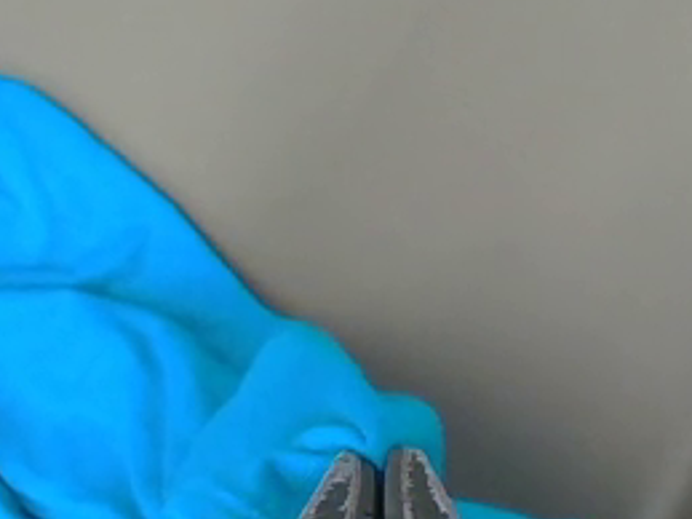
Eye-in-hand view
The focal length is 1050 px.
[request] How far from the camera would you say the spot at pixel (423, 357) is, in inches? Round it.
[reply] 16 inches.
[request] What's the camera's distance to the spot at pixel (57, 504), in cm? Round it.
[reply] 38 centimeters.
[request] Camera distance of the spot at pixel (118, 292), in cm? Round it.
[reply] 42 centimeters.
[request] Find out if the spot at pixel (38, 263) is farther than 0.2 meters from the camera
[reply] Yes.
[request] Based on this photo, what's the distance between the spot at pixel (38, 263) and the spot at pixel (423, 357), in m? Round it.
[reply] 0.16 meters.
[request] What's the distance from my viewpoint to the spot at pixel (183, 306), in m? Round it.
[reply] 0.42 meters.
